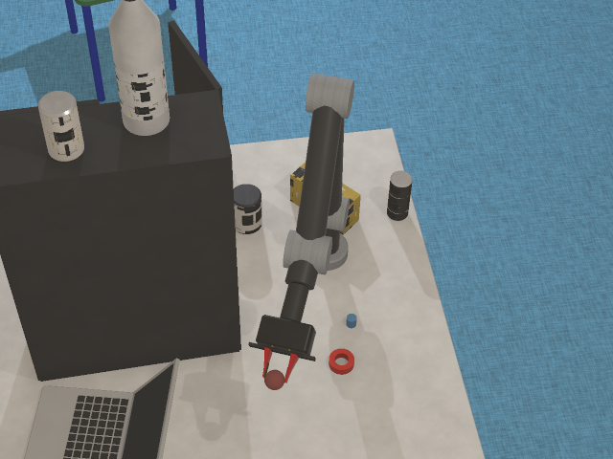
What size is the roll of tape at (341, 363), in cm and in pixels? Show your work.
Actual size ≈ 6.1 cm
Endpoints: (341, 348), (341, 374)
Size in the image = 374 − 348 = 26 px
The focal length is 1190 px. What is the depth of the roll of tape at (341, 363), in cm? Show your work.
Depth = focal length × actual size ÷ size in the image = 1190 × 6.1 ÷ 26 = 279.2 cm
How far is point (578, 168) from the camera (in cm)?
399.8
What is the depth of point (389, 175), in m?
3.017
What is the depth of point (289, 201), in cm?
295.8
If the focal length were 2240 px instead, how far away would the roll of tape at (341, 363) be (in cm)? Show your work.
Depth = focal length × actual size ÷ size in the image = 2240 × 6.1 ÷ 26 = 525.5 cm
